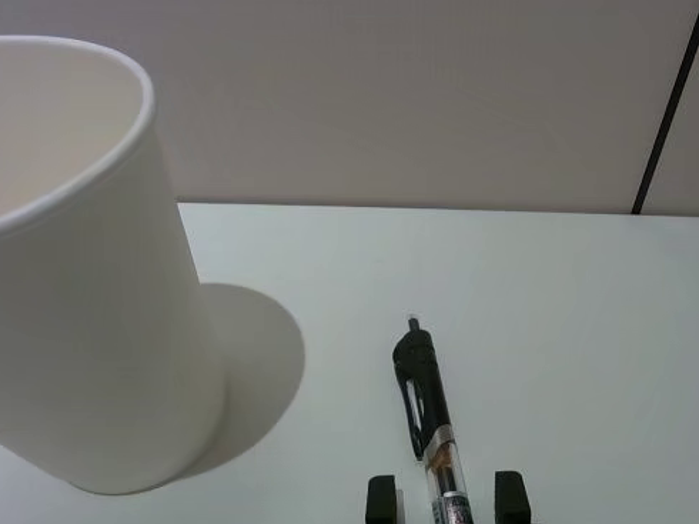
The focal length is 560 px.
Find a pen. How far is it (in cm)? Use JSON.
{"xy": [412, 356], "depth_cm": 21.1}
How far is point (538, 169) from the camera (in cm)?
26.5
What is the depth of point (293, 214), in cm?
27.8
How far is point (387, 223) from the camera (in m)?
0.273
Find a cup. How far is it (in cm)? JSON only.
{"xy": [101, 367], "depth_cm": 13.8}
